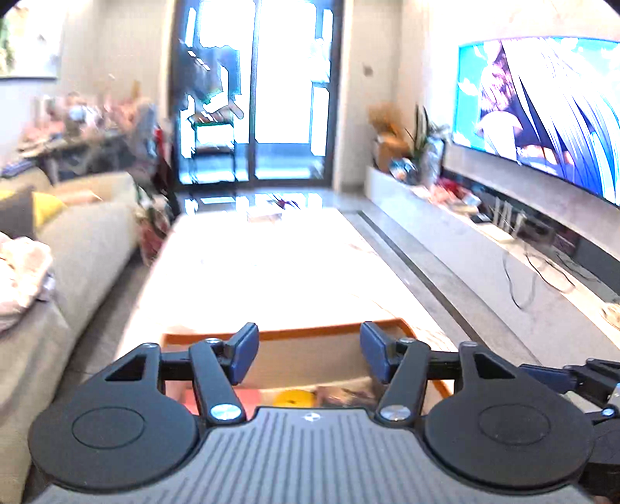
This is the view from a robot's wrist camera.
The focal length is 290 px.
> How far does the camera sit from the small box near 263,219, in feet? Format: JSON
{"estimate_ft": 3.1}
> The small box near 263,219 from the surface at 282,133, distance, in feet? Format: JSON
{"estimate_ft": 6.9}
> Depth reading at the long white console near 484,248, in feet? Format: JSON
{"estimate_ft": 4.1}
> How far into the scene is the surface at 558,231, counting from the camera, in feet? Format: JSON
{"estimate_ft": 3.3}
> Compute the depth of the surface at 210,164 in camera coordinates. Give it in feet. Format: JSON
{"estimate_ft": 8.4}
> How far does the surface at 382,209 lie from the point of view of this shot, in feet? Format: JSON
{"estimate_ft": 7.9}
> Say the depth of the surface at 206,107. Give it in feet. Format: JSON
{"estimate_ft": 8.0}
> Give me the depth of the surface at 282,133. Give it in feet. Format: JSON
{"estimate_ft": 8.9}
